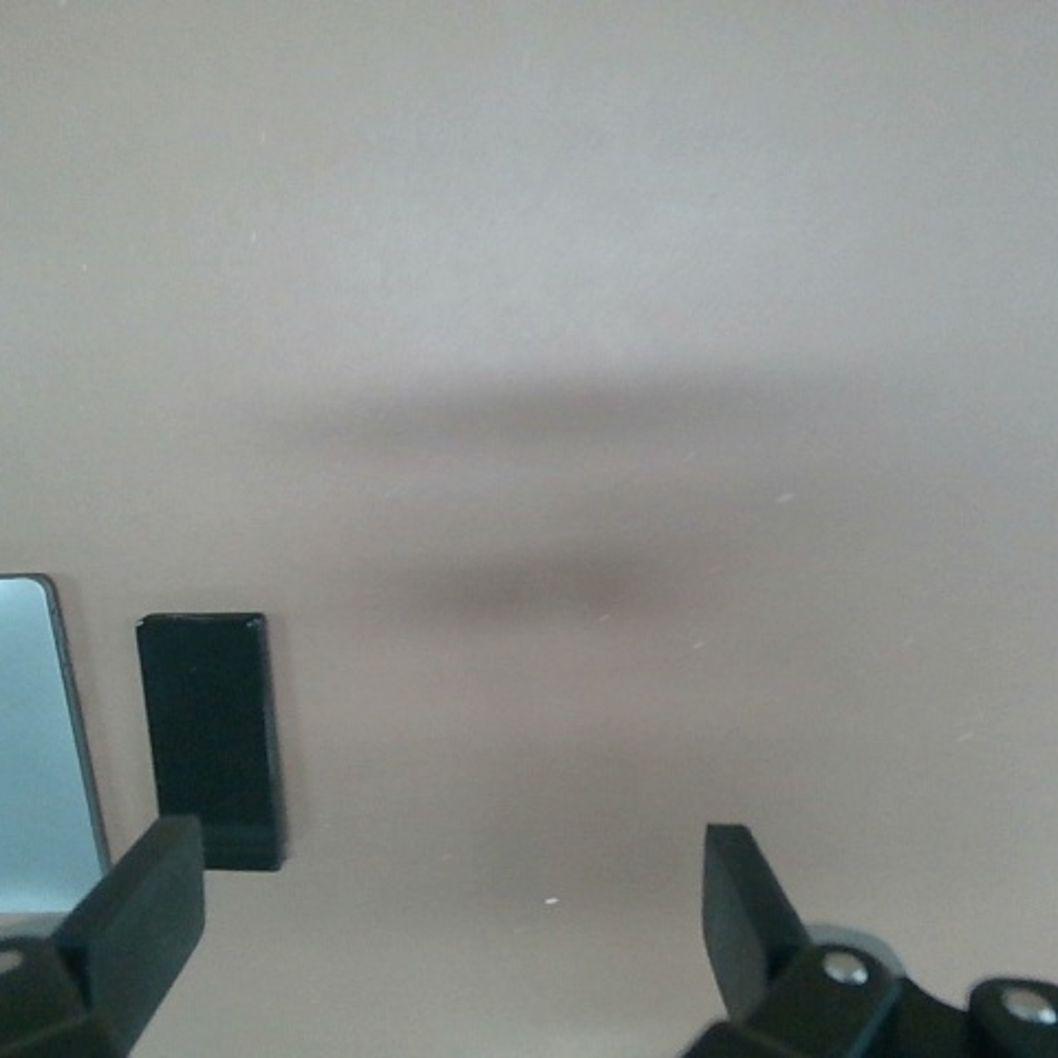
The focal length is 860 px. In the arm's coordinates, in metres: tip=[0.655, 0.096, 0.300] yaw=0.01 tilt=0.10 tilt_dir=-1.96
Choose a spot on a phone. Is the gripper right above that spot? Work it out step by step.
Phone: at (208, 682)
Going straight down, the gripper lands at: (515, 525)
Error right in the image ~ -0.175 m
Error up in the image ~ -0.089 m
Image right, in the arm's axes = (cos(yaw), sin(yaw)) = (cos(0.01), sin(0.01)) = (1.000, 0.010)
Image up, in the arm's axes = (-sin(yaw), cos(yaw)) = (-0.010, 1.000)
Move = error right * image right + error up * image up = -0.175 * (1.000, 0.010) + (-0.089) * (-0.010, 1.000) = (-0.174, -0.091) m
Goal = tip + move = (0.655, 0.096) + (-0.174, -0.091) = (0.481, 0.005) m
Distance to move = sqrt((-0.174)**2 + (-0.091)**2) = 0.196 m
Lined up (within 0.02 m)? 0.196 >= 0.02, so no
